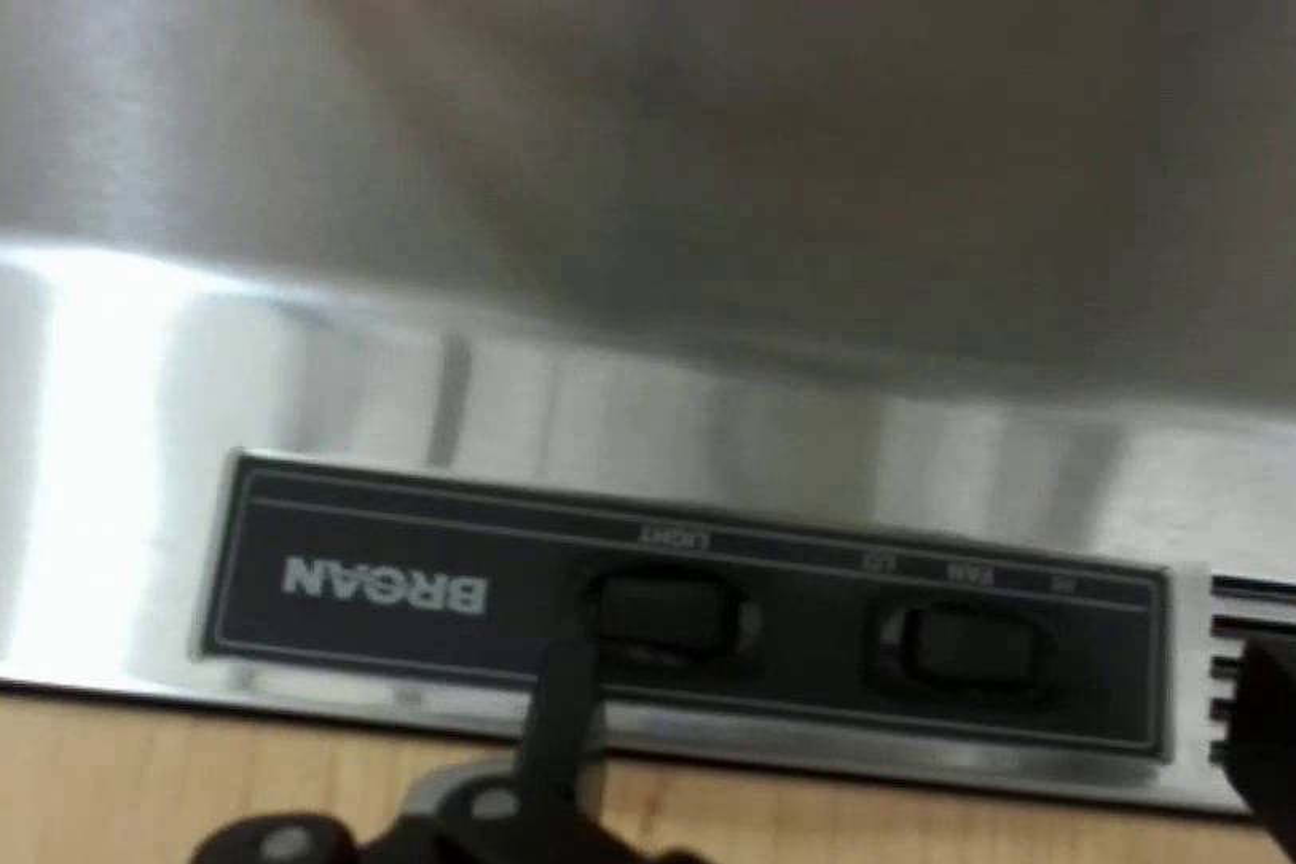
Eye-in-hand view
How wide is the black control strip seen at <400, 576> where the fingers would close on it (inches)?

1.2

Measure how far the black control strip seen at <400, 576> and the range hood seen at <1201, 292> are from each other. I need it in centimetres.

12.4

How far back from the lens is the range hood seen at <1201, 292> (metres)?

0.169

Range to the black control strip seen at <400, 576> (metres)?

0.173

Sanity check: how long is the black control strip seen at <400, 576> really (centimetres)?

14.5

